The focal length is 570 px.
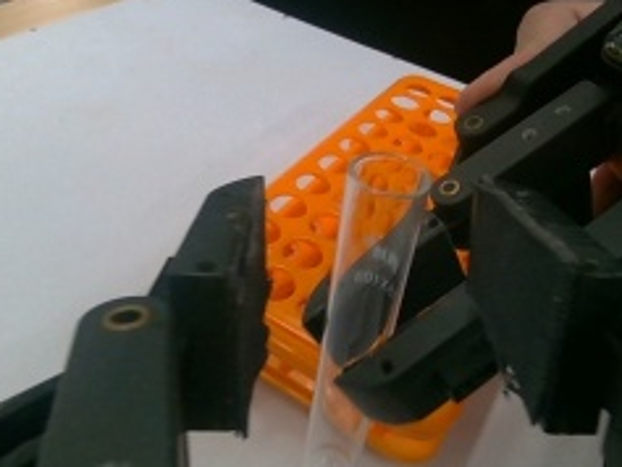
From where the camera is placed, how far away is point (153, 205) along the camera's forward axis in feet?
1.093

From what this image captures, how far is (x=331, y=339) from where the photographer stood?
13.9cm

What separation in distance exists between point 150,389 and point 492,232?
62 mm

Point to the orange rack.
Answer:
(334, 182)

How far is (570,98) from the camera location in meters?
0.149

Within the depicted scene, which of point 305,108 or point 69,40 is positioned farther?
point 69,40

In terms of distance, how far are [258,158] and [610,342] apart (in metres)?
0.320

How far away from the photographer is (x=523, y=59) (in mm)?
170

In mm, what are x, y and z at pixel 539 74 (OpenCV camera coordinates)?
(63, -44, 156)

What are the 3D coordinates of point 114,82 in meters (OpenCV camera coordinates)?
(-0.149, -0.114, 0.427)

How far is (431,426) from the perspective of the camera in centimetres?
20.3

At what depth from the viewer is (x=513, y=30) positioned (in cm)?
103.8

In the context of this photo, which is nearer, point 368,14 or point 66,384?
point 66,384

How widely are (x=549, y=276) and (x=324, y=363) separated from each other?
8.0 cm

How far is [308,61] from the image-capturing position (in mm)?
492

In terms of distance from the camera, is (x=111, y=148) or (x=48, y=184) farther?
(x=111, y=148)

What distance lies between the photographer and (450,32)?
3.646 ft

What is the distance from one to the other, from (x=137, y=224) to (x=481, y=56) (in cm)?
95.2
